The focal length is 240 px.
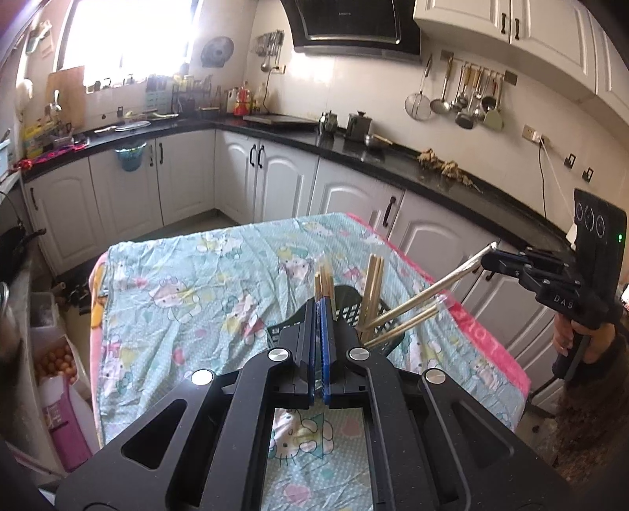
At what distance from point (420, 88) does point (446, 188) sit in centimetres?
70.6

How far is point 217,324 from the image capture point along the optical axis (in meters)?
0.393

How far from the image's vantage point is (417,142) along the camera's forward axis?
1176 mm

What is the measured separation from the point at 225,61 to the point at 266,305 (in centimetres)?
206.1

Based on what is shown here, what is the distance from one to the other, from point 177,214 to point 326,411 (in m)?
1.534

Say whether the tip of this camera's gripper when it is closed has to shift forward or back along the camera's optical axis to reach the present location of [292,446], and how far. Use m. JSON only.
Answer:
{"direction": "forward", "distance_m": 0.118}

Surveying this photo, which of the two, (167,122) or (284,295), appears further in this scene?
(167,122)

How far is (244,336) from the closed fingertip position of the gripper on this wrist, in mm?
299

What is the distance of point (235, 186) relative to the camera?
1420 mm

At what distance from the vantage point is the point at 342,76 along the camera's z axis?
4.125 ft

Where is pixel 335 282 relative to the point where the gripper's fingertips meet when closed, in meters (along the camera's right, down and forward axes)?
(0.048, 0.036, 0.408)

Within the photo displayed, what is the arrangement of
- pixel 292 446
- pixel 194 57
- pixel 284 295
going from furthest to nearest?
pixel 194 57, pixel 284 295, pixel 292 446

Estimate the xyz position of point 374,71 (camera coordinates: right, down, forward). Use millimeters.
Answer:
(359, -1070, 1126)

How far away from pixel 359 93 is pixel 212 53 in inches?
49.81

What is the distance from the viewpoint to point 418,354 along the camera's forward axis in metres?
0.402

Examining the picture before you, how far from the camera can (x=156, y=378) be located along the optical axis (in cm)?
27.5

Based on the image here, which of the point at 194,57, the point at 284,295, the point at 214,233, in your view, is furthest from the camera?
the point at 194,57

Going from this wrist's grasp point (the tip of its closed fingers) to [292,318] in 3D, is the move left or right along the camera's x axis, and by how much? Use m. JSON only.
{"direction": "left", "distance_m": 0.026}

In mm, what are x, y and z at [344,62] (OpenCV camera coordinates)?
(196, -1206, 1202)

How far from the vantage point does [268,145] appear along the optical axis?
3.696 feet

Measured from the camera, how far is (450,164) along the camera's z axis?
0.969 meters

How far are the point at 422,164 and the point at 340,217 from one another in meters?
0.605

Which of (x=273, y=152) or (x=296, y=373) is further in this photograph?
(x=273, y=152)

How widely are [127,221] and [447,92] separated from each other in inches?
76.50

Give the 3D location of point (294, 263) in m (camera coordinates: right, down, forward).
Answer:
(-0.046, 0.031, 0.561)

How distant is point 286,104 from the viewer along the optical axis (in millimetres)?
1586

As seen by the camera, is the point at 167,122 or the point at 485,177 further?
the point at 167,122
